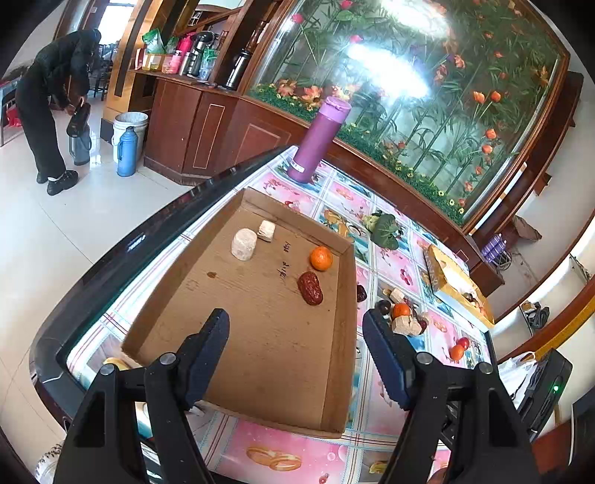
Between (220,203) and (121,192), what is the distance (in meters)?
1.37

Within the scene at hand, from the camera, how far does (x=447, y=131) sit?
1.08 metres

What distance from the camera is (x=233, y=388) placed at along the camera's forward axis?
0.18 m

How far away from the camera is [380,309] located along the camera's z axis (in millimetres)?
342

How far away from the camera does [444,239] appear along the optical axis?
141.6cm

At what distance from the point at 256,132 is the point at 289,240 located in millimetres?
1224

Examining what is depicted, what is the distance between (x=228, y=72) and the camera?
115.7cm

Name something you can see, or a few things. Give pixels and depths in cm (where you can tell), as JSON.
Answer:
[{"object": "shallow cardboard tray", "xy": [335, 372], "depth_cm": 22.8}, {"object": "red date", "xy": [309, 287], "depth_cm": 28.7}, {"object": "person", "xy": [48, 104]}]

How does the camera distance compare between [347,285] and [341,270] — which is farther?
[341,270]

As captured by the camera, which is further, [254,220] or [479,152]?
[479,152]

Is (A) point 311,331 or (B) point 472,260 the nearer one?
(A) point 311,331

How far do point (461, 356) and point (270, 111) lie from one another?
146.3cm

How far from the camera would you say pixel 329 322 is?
11.43 inches

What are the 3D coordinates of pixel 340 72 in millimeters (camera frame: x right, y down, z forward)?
(264, -1056, 1039)

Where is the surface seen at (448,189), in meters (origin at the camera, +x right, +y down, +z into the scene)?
(1.067, -0.429, 1.304)

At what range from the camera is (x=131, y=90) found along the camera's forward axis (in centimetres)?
112.4

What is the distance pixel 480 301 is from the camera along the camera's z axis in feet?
1.88

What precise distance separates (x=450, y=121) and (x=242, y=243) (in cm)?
152.1
